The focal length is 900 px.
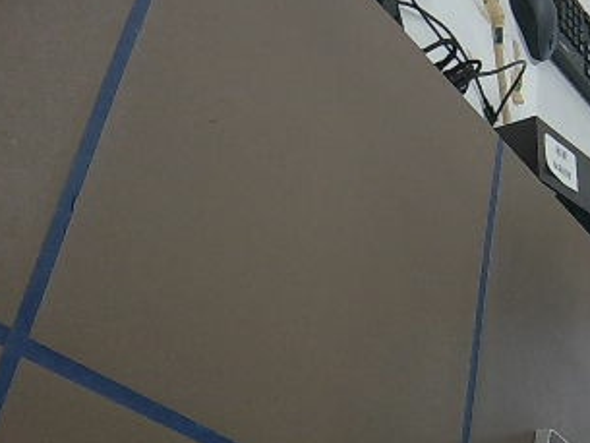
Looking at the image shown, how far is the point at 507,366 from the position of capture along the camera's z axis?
2.589 ft

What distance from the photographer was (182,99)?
0.556m

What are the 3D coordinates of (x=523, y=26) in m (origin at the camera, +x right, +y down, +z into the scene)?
(0.307, -0.263, 1.204)

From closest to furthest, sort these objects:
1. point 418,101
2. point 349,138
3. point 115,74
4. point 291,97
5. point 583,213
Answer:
point 115,74 < point 291,97 < point 349,138 < point 418,101 < point 583,213

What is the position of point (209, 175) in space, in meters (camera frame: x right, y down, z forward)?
(-0.053, -0.029, 0.561)

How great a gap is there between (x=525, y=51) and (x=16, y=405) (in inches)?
37.31

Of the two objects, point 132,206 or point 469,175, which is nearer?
point 132,206

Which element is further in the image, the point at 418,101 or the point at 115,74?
the point at 418,101

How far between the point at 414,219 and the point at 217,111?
21.9cm

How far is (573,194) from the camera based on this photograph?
106.6 centimetres

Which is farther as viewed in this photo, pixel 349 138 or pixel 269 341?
pixel 349 138

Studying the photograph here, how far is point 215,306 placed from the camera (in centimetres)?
54.0

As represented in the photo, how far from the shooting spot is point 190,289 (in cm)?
52.9

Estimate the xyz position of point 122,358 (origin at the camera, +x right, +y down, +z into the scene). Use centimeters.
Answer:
(-9.2, 7.3, 48.1)

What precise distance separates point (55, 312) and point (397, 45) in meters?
0.415

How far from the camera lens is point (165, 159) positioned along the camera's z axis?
0.536 meters

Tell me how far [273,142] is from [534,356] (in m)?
0.369

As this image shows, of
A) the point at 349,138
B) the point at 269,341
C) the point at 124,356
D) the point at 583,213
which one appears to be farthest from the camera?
the point at 583,213

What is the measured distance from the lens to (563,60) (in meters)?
1.274

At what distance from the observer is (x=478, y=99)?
3.528 ft

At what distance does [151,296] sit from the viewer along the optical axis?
0.506 m

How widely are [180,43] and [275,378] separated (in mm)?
218

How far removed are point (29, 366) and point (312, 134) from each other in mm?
284
